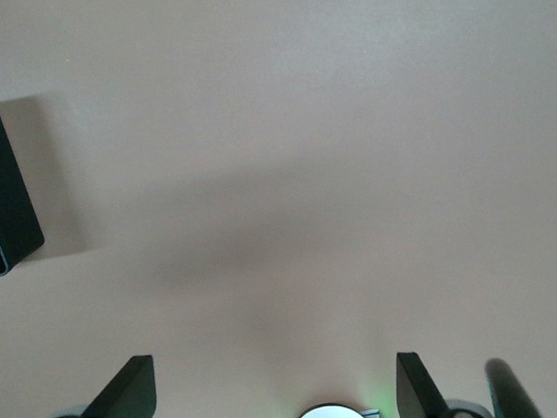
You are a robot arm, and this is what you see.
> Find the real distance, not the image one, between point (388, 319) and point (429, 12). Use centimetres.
47.6 centimetres
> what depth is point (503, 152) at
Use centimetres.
59.2 centimetres
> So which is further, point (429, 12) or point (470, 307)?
point (470, 307)
